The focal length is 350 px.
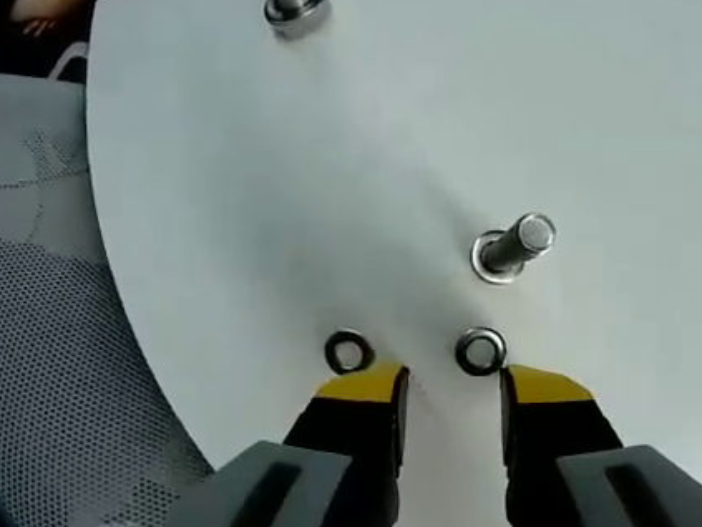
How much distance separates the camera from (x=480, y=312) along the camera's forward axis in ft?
0.42

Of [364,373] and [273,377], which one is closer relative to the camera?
[364,373]

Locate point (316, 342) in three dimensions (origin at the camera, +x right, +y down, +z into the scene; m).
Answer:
(-0.015, 0.033, 0.143)

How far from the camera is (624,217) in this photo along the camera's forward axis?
11.6 centimetres

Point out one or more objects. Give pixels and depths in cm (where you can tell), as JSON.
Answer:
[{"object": "mesh office chair", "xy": [19, 368]}, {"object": "white table", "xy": [682, 68], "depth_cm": 10.7}]

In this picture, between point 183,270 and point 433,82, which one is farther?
point 183,270

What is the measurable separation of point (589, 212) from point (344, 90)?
0.12 meters

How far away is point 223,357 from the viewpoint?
15.3 cm

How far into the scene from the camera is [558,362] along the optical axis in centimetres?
12.0

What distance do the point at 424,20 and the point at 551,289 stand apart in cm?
14.5

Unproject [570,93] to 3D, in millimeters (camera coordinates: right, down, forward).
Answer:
(100, -79, 124)

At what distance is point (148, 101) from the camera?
0.18m

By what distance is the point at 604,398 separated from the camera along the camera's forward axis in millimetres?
114

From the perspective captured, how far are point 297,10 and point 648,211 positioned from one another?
0.635ft

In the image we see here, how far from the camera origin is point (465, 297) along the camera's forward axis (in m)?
0.13

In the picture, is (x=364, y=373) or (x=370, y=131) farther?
(x=370, y=131)

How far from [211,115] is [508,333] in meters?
0.18

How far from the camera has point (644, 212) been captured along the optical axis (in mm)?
114
